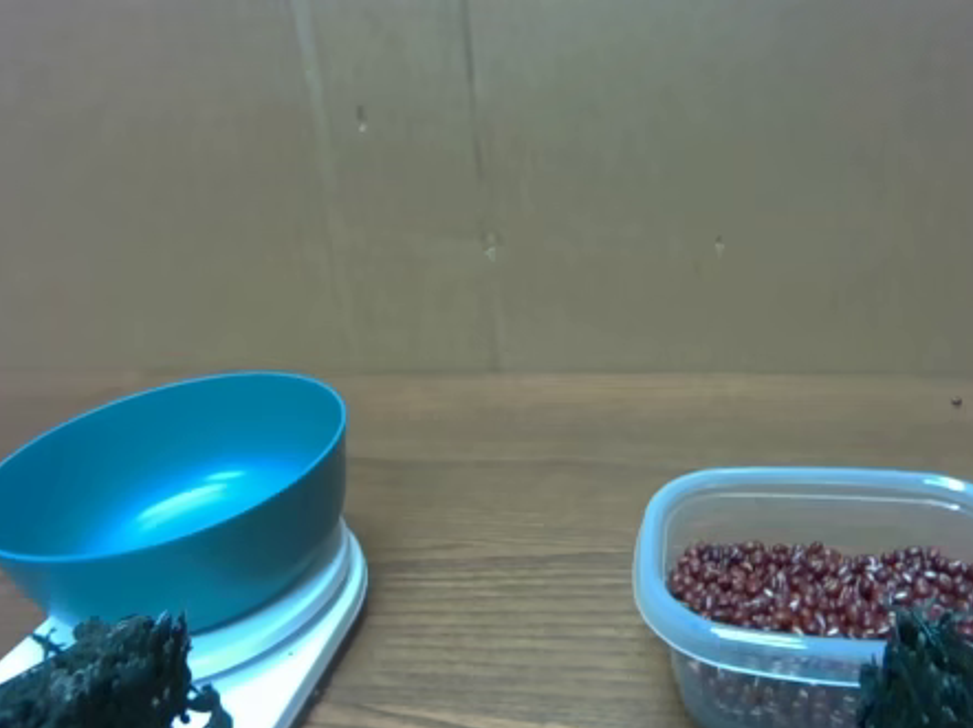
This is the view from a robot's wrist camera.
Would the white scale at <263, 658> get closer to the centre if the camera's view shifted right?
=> no
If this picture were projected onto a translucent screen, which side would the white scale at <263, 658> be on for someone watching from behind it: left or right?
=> right
